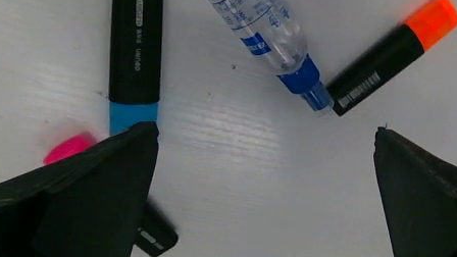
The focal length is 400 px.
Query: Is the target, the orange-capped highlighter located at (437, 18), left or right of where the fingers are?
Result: Right.
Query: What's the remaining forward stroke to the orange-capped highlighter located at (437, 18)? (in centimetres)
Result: 12.2 cm.
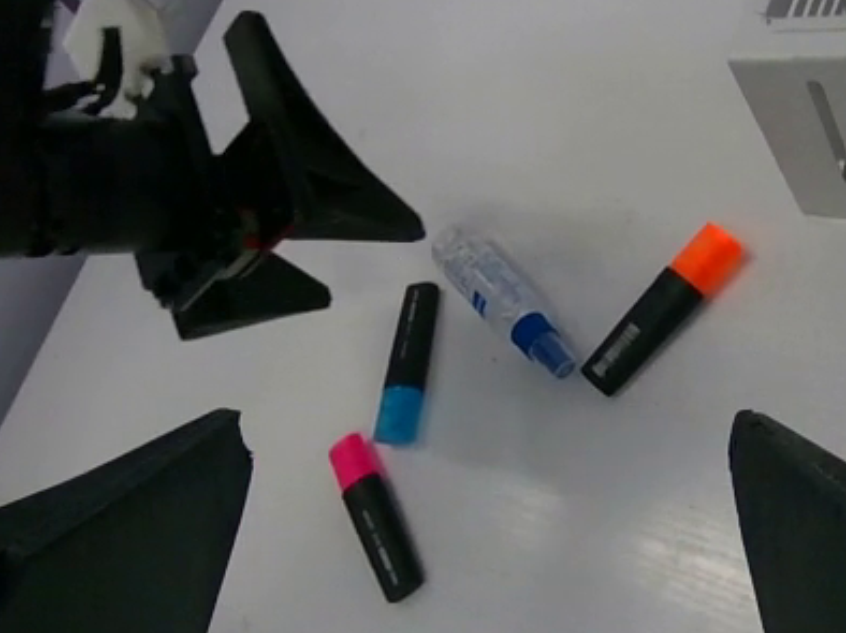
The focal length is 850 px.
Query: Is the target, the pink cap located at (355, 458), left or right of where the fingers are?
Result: Left.
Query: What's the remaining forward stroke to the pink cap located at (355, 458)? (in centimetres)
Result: 17.8 cm.
